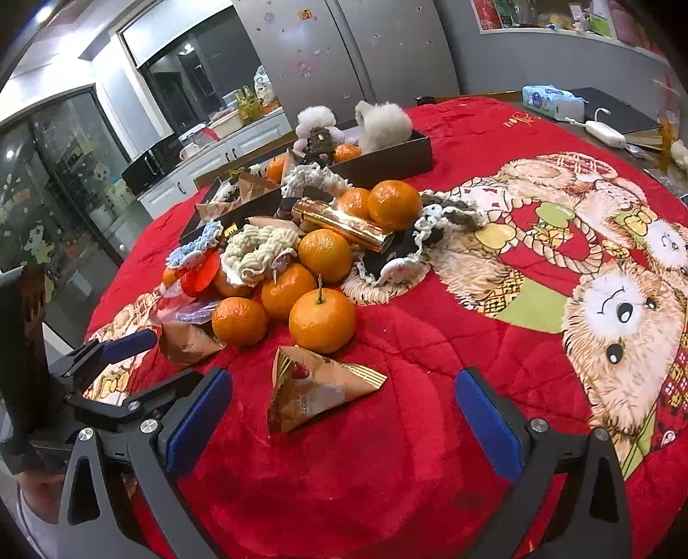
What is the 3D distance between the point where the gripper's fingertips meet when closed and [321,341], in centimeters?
2.0

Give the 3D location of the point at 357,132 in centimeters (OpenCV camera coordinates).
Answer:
(2.5, -27.4, 39.5)

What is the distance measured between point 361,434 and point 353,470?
1.9 cm

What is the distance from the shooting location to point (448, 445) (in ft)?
0.321

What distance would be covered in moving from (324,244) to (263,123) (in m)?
1.675

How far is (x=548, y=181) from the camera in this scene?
0.187 metres

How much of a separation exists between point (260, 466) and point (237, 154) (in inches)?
72.58

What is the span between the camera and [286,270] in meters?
0.173

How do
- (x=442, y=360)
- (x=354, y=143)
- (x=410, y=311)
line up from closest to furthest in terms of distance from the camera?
(x=442, y=360), (x=410, y=311), (x=354, y=143)

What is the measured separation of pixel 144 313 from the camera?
0.269 meters

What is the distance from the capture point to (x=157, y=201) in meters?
1.587

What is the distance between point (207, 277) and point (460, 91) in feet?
5.037

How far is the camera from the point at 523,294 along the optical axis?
131mm

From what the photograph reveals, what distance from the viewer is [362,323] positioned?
0.525 feet

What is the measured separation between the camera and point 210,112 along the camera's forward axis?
5.192 feet

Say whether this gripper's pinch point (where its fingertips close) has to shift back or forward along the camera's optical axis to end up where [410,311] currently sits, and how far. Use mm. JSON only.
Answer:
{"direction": "forward", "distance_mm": 24}

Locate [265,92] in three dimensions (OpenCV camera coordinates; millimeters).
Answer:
(-514, -1327, 1338)

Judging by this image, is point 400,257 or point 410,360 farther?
point 400,257

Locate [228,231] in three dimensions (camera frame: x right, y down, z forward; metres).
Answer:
(-0.111, -0.059, 0.235)

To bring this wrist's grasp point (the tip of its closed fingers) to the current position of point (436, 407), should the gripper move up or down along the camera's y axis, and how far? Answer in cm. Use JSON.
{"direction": "down", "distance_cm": 1.9}

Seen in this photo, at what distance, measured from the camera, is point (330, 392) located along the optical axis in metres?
0.114

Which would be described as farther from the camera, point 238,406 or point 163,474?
point 238,406

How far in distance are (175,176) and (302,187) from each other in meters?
1.889

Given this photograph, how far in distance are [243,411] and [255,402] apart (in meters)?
0.010

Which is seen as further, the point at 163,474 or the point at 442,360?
the point at 442,360

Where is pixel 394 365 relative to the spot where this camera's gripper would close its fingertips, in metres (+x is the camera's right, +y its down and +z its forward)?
(0.026, 0.003, 0.006)

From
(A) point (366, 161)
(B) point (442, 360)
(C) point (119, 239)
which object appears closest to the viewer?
(B) point (442, 360)
